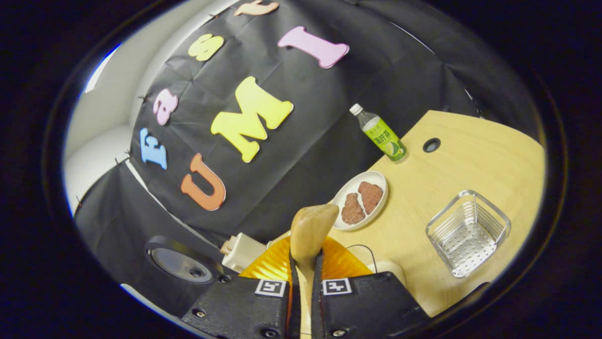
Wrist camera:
How far do you reckon the surface at (302, 160) is from the surface at (287, 82), in cm? Just the number.
39.1
Which has the larger distance to the camera, the surface at (337, 60) or the surface at (173, 183)?
surface at (173, 183)
Would you say the surface at (319, 93) is behind the surface at (302, 160), depth-wise, from the camera's view?
no
nearer the camera? the surface at (352, 243) or the surface at (292, 73)
surface at (352, 243)
Say the depth of the surface at (287, 82). Report lengths in cm. Just the number.
58.7
Checking: how far is the surface at (337, 60) from the surface at (292, 73), in cm? Just the number.
19.9
